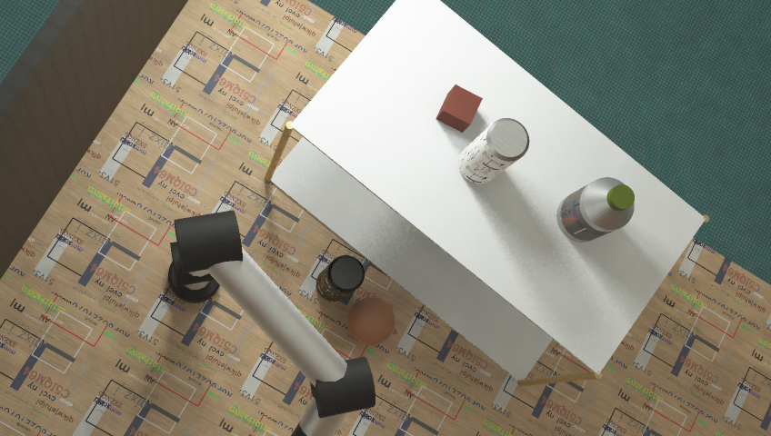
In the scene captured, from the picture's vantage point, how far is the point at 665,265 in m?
1.418

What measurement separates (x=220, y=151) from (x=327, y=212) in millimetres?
190

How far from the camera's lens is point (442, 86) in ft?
4.600

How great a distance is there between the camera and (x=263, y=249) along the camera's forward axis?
1.633 metres

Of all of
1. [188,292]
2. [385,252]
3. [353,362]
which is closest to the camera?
[353,362]

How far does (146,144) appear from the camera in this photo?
1627 mm

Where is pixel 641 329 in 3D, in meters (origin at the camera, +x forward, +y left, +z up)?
(1.731, -0.414, -0.180)

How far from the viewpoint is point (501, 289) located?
1367 mm

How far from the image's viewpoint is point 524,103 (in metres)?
1.421

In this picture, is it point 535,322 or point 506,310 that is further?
point 506,310

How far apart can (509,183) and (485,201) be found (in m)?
0.042

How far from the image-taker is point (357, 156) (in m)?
1.362

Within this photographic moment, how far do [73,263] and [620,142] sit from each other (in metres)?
1.429

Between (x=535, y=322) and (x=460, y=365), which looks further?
(x=460, y=365)

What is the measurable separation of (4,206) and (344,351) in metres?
0.551

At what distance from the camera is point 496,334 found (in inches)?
65.97

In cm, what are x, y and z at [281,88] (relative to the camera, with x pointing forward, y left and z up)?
(168.6, 16.4, 20.4)
